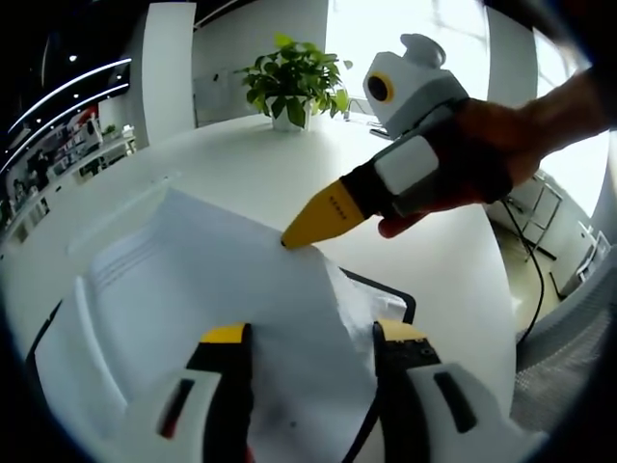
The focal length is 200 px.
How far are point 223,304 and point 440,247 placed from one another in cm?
22.7

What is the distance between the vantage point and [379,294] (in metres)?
0.144

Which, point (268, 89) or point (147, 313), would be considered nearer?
point (147, 313)

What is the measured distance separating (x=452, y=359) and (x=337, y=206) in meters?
0.144

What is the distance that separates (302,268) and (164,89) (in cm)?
284.4

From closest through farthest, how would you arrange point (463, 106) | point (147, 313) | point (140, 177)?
point (463, 106) < point (147, 313) < point (140, 177)

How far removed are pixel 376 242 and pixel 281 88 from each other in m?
0.562

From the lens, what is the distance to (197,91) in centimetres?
230.7

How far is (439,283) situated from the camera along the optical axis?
0.162m

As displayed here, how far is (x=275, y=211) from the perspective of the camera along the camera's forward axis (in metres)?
0.241

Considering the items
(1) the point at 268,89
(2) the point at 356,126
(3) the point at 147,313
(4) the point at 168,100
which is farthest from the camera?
(4) the point at 168,100

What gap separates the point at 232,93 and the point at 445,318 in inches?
124.38

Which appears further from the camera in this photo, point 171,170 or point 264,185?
point 171,170

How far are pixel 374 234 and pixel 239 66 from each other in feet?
10.063

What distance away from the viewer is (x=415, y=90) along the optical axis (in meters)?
0.098

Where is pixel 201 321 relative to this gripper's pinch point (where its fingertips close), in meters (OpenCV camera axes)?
(-0.079, 0.004, 0.002)

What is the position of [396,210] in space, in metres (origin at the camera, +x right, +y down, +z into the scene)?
(0.050, -0.012, 0.111)

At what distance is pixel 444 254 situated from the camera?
0.193 m

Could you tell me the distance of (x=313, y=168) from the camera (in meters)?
0.357

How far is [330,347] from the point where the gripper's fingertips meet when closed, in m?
0.016

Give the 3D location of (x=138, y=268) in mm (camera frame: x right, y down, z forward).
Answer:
(-168, 36, 142)

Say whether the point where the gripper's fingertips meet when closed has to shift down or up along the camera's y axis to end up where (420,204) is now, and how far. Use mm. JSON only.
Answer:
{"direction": "up", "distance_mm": 75}

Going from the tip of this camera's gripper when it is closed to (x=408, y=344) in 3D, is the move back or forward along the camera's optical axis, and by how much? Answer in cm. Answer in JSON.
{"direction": "back", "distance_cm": 4.1}

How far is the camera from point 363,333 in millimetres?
107

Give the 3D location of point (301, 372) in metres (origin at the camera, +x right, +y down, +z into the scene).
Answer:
(-0.005, 0.080, 0.096)

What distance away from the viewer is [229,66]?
6.579 feet
